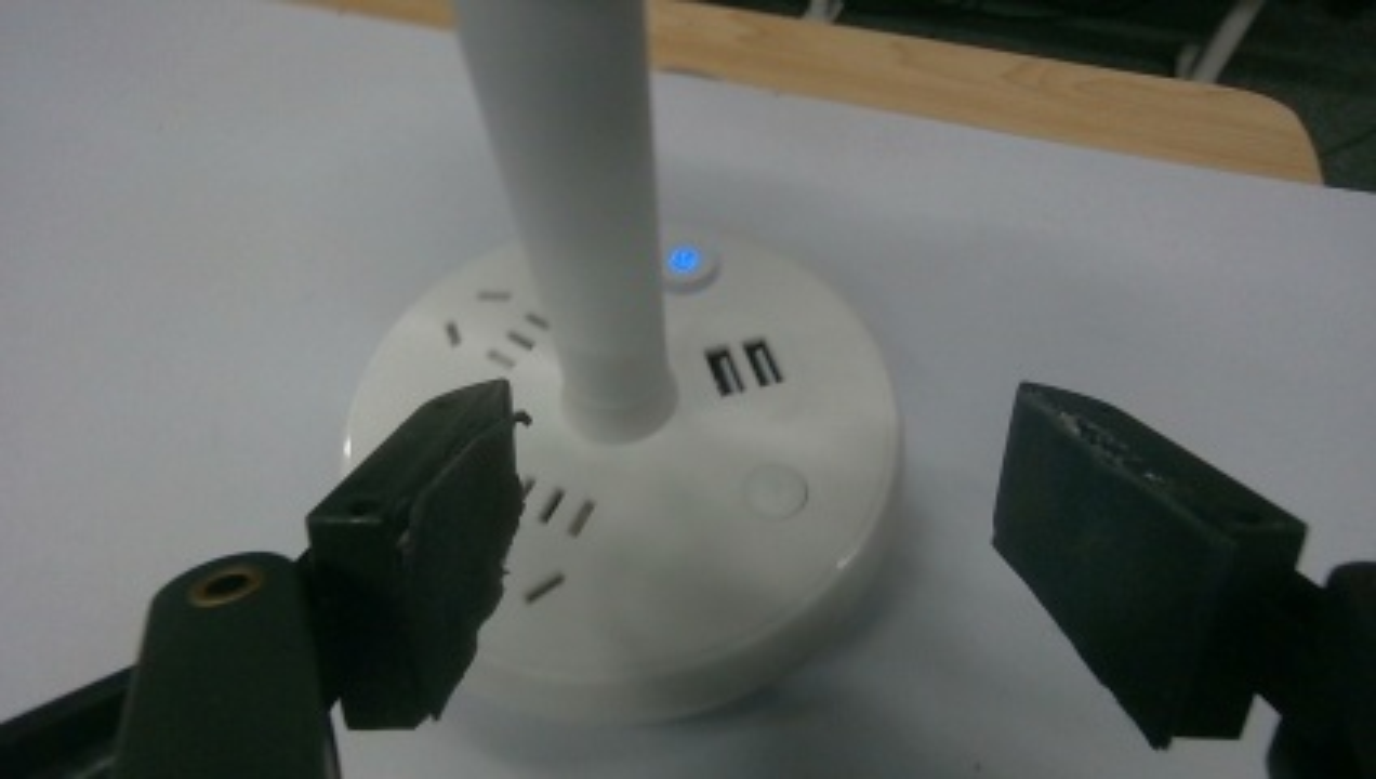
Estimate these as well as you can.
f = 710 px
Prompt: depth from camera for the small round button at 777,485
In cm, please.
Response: Close to 13.4 centimetres.

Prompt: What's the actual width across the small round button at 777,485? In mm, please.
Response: Roughly 11 millimetres.

